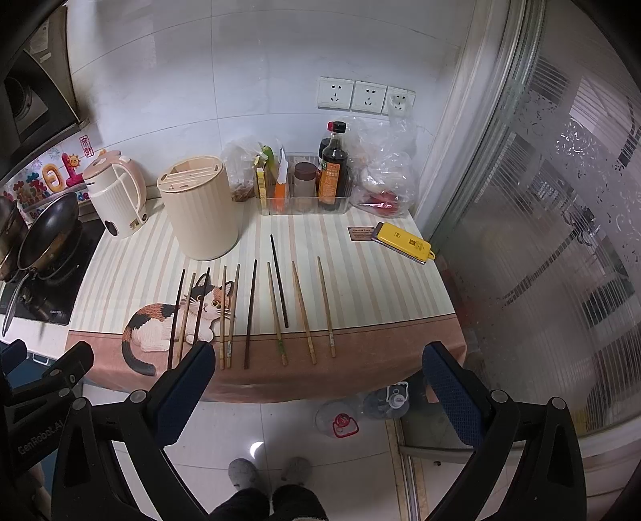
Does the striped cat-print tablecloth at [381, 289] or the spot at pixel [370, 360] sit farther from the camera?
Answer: the striped cat-print tablecloth at [381, 289]
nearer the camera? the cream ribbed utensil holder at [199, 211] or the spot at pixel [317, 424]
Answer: the cream ribbed utensil holder at [199, 211]
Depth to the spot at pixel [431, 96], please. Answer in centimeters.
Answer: around 53.8 cm
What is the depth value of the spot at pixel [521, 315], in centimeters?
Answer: around 43.9 cm
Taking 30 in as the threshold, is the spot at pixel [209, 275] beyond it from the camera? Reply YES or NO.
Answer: NO
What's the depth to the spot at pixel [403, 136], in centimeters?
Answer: around 61.8 cm
